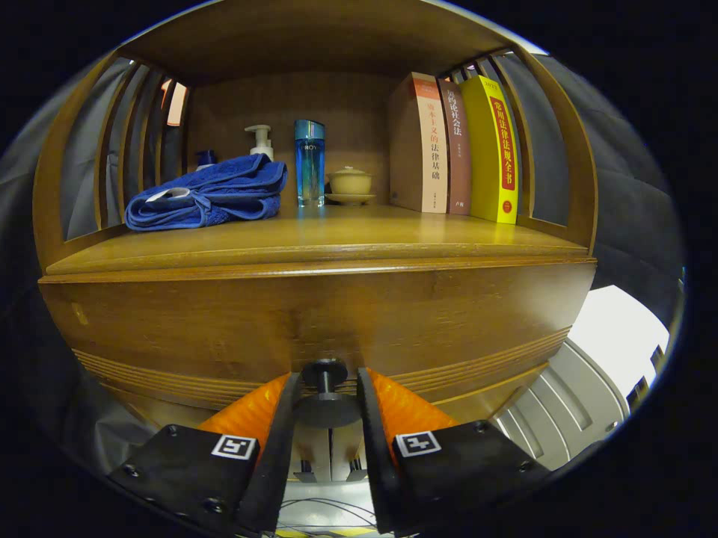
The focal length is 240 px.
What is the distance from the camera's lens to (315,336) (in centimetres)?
12.5

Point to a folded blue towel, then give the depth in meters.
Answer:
[209,194], 0.194 meters

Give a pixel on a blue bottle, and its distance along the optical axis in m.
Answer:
[310, 161], 0.391 m

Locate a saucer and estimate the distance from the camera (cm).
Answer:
(351,199), 40.3 cm

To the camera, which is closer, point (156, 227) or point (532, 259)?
point (532, 259)

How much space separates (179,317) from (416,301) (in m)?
0.13

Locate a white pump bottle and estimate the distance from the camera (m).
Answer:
(261, 141), 0.377 m

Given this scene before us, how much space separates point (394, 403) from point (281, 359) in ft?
0.23

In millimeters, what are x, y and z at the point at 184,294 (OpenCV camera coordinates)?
(-91, 15, 105)

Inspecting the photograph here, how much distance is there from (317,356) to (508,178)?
1.116ft

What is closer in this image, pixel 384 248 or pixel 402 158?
pixel 384 248

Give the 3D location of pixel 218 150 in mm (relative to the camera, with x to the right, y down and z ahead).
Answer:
(-274, -286, 384)

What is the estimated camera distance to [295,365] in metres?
0.13

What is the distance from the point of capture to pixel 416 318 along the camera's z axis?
0.439 ft

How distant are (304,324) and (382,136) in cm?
48.6

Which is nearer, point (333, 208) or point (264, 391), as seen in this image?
point (264, 391)

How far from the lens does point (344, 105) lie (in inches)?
15.91

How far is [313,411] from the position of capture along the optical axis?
105mm

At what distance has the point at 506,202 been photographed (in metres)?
0.28

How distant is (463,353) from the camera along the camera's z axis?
152 mm

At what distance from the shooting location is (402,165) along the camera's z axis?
0.40 metres
